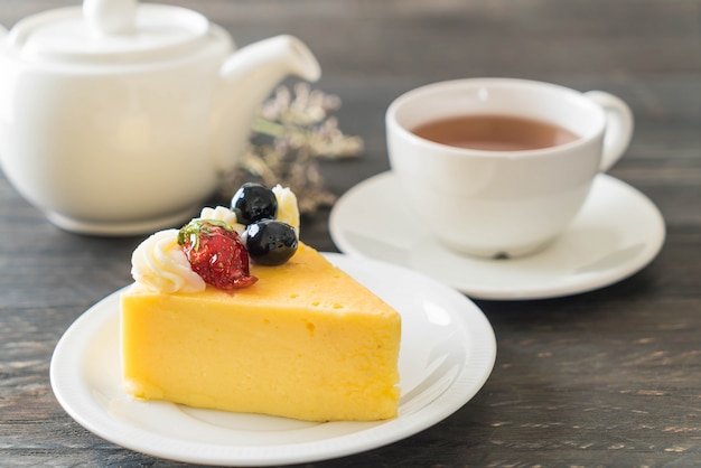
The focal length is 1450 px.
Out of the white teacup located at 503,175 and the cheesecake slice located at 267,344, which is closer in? The cheesecake slice
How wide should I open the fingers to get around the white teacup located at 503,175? 99 millimeters
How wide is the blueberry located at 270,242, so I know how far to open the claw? 18 millimeters
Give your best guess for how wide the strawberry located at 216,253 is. 20 millimeters
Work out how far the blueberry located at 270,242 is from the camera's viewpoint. 512 millimeters
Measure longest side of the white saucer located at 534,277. 142 millimeters
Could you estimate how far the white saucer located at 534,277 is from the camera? 605 millimeters
